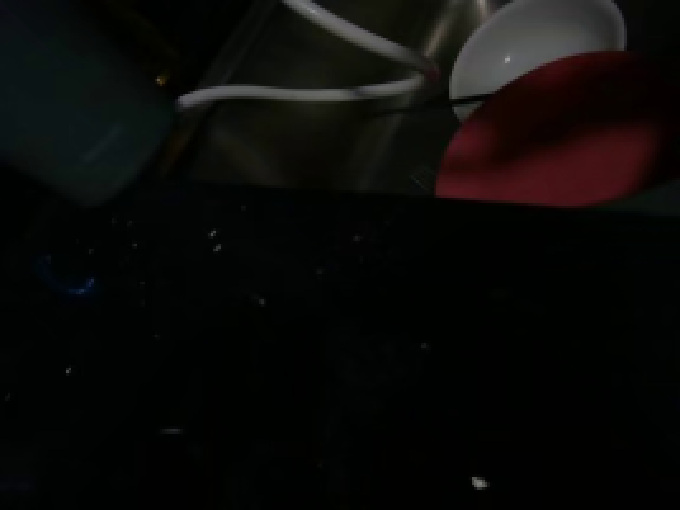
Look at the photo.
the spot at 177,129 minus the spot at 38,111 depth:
0.076 m.
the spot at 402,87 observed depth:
0.331 m.
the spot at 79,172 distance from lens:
0.291 m.
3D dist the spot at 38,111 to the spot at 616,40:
0.461 m.
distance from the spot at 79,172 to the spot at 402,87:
0.238 m.
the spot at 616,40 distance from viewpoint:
0.386 m.
